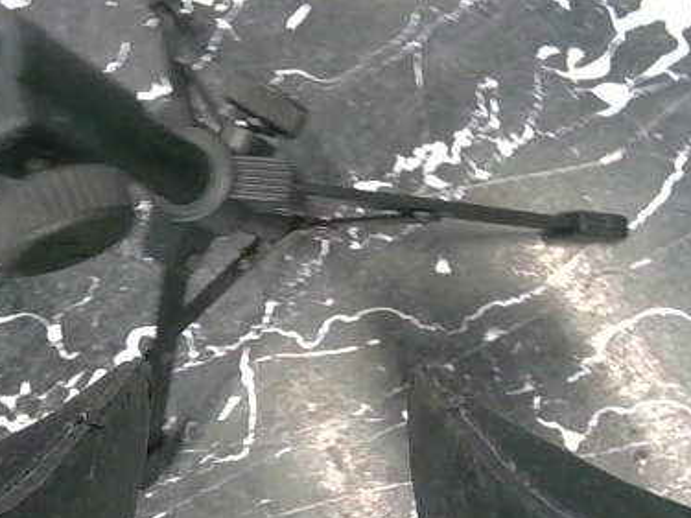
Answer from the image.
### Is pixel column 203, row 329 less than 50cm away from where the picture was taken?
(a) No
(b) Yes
b

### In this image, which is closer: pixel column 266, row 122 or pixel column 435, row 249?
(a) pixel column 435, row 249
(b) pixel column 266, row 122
b

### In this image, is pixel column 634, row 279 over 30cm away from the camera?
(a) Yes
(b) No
b

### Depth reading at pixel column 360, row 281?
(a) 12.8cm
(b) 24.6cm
b

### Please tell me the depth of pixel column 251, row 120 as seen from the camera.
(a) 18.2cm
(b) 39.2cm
a

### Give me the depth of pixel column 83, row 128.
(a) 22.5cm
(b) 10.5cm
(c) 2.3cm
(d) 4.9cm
b

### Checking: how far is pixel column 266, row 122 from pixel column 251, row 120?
0.5cm

